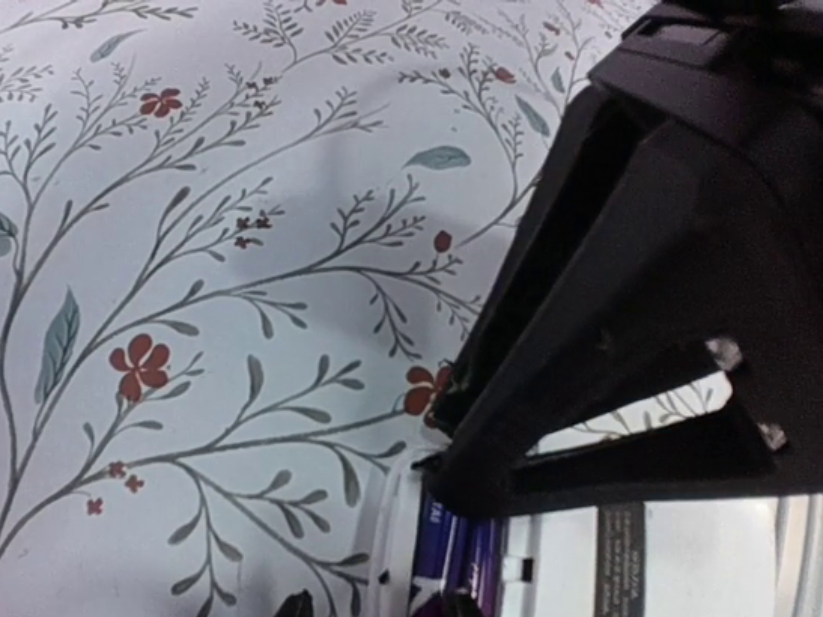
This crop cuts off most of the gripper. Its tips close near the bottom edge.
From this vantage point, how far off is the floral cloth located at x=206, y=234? I'd estimate 5.1 in.
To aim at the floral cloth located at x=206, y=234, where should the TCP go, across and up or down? 1.8 in left and 2.4 in up.
